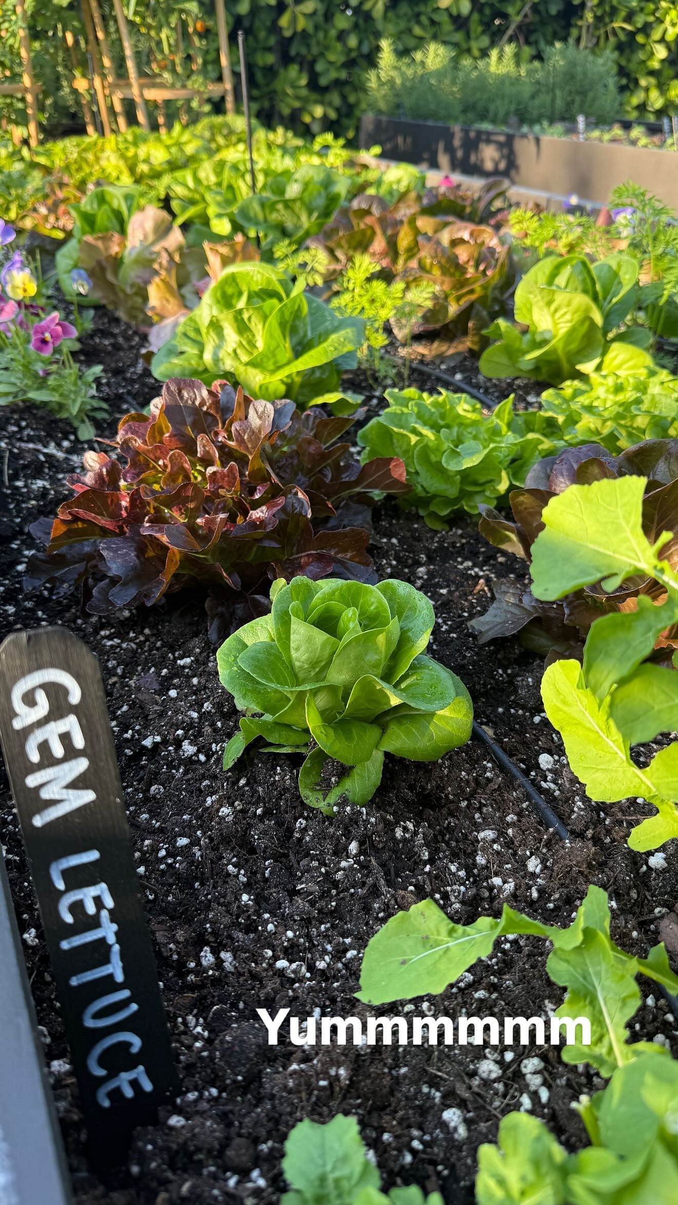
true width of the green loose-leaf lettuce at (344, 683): 16.5 cm.
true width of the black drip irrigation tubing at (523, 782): 0.7 cm.
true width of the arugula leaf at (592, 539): 4.9 cm.
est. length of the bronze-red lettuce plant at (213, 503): 29.5 cm.
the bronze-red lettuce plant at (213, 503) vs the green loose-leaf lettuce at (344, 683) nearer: The green loose-leaf lettuce.
